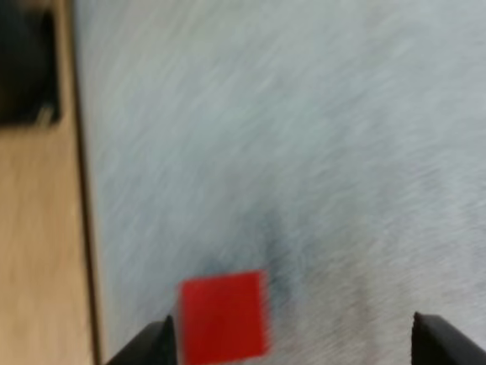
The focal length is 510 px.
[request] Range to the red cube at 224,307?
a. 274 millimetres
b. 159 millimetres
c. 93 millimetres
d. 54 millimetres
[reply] a
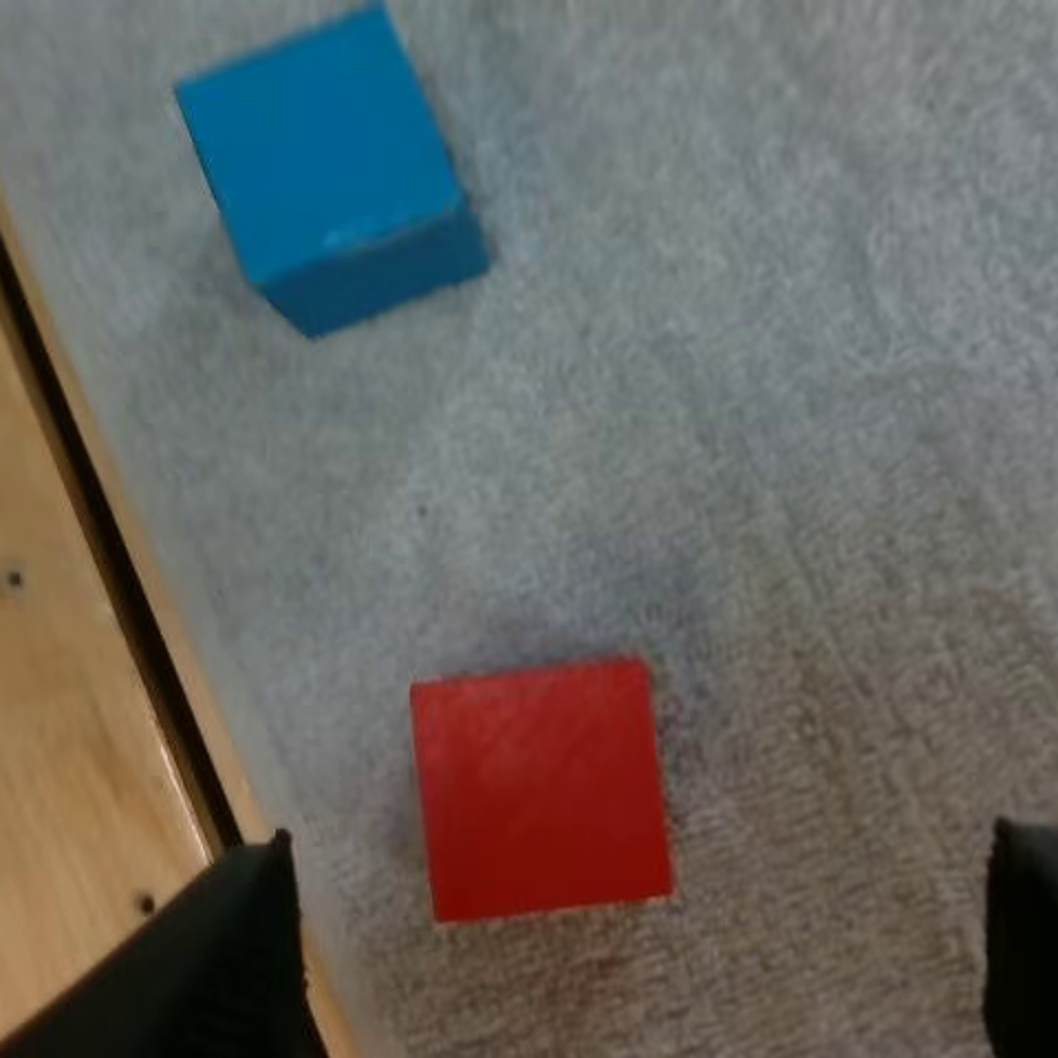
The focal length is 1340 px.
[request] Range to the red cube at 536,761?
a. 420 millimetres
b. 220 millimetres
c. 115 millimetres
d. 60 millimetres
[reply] b
